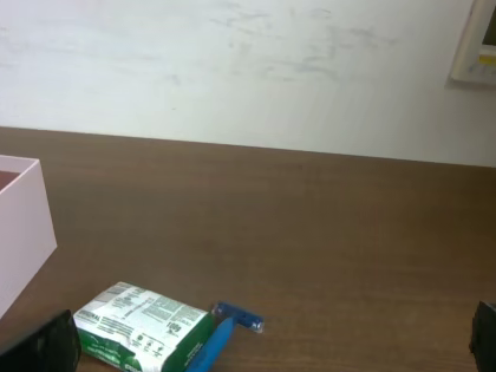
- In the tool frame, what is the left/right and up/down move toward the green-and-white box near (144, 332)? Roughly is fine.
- left 8 cm; down 12 cm
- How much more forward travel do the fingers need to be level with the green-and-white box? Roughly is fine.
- about 11 cm
